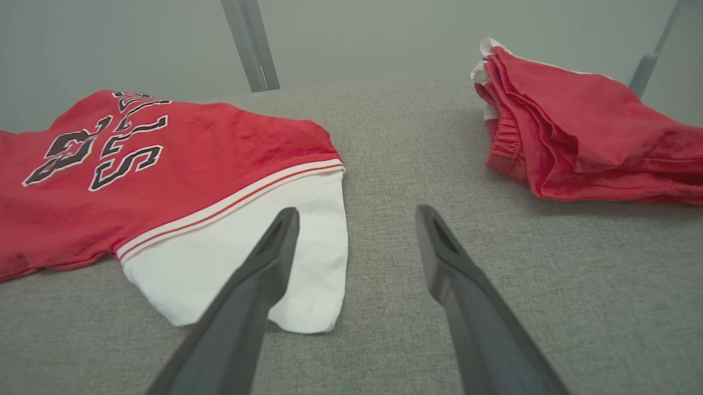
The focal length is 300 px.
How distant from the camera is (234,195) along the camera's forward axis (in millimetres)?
217

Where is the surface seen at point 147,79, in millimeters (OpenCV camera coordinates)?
(-500, -289, 697)

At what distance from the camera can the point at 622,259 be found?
171mm

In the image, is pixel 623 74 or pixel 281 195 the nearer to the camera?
pixel 281 195

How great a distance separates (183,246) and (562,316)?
0.22 m

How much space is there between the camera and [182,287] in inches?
6.63

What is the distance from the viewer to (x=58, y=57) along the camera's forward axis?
0.64 m

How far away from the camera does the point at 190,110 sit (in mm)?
270

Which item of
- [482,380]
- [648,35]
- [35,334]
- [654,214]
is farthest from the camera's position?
[648,35]

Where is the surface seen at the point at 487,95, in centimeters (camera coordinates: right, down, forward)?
(11.8, -8.9, 25.7)

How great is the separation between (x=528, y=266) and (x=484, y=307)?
0.13 meters

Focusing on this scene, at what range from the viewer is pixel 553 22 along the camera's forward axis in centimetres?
67.1

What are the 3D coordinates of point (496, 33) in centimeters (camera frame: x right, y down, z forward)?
(34.0, -38.3, 68.2)

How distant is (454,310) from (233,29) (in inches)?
29.81

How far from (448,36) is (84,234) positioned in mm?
752

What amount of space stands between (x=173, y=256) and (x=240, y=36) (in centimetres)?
63.8

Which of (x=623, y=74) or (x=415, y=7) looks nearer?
(x=415, y=7)

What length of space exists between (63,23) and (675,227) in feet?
3.35

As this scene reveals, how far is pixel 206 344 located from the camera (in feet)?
0.19

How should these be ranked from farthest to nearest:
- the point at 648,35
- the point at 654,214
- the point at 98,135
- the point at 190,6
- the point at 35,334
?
the point at 648,35 > the point at 190,6 > the point at 98,135 > the point at 654,214 > the point at 35,334

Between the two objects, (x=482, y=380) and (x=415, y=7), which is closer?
(x=482, y=380)

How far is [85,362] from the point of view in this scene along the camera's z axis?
155 mm

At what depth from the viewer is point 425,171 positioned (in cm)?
23.6
